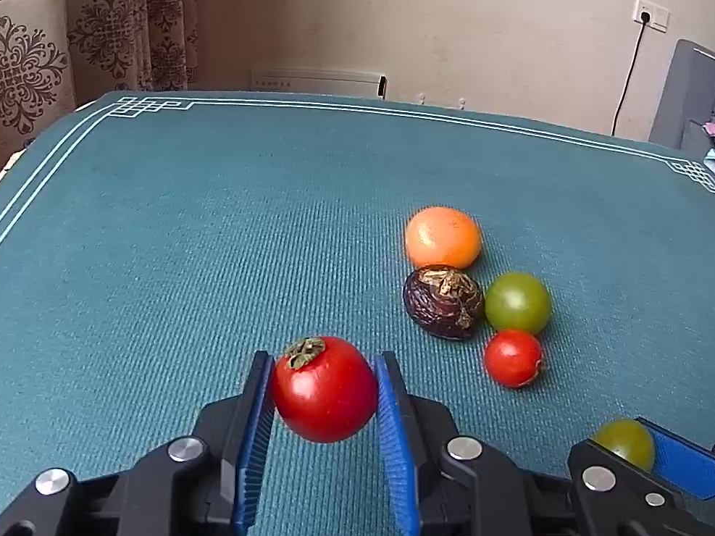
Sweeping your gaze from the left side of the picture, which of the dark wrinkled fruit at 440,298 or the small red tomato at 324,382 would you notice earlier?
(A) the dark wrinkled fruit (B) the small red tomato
B
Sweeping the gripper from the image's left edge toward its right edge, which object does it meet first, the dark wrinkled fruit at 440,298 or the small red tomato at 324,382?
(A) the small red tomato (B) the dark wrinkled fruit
A
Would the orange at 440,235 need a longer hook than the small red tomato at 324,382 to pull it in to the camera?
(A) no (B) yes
B
